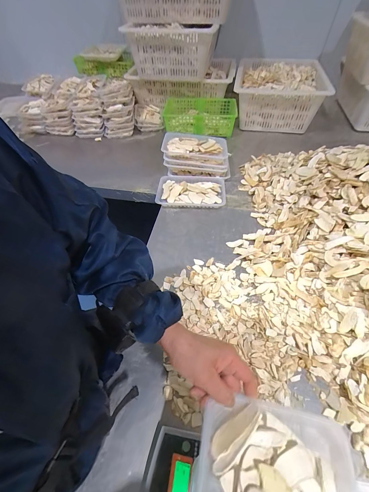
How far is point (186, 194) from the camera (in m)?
0.804
